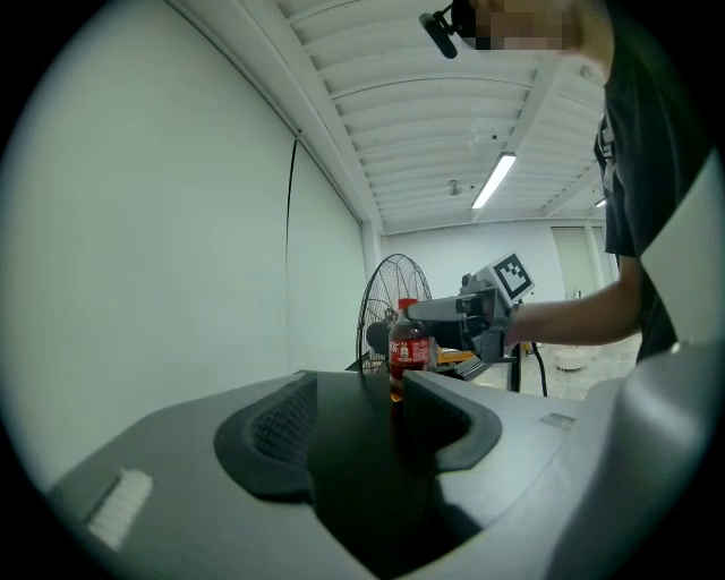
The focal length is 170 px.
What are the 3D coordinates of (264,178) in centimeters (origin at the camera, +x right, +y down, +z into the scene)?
(-51.2, -57.7, 72.5)

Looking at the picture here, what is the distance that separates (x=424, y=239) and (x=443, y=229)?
46.7 centimetres

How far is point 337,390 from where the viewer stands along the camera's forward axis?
0.976 feet

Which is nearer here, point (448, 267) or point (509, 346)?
point (509, 346)

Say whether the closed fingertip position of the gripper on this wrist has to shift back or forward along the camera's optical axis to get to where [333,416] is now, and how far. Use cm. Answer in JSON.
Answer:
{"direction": "forward", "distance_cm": 10.0}

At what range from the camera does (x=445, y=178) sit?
200.7 cm

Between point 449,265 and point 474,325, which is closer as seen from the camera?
point 474,325

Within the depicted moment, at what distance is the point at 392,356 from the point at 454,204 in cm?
332.1

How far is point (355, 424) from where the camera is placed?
0.189 meters

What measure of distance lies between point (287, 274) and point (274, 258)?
0.120 metres

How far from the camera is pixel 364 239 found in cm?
263.0

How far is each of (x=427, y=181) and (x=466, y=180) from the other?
0.594 meters

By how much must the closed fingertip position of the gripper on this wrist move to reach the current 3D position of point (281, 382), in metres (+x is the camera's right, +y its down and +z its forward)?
(-0.059, 0.005, -0.017)

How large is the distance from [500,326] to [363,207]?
2.373m

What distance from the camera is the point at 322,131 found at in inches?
40.75

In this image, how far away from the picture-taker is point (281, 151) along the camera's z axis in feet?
2.765

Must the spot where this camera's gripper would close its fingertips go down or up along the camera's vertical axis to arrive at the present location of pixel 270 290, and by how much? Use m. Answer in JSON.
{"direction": "up", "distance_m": 0.047}

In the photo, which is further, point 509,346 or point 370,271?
point 370,271

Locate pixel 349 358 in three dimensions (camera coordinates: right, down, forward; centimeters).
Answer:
(-13.8, 70.3, 165.3)

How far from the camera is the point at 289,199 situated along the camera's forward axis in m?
0.945

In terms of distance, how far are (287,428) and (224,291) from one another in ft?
2.122

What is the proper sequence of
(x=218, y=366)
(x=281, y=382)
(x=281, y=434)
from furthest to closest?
(x=218, y=366) > (x=281, y=382) > (x=281, y=434)

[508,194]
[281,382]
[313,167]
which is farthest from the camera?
[508,194]

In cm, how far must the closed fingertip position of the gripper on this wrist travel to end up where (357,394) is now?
21.4

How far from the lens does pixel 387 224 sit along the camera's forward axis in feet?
11.013

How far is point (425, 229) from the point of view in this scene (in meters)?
3.287

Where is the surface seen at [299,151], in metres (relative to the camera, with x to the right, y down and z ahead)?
(-0.479, -1.044, 1.041)
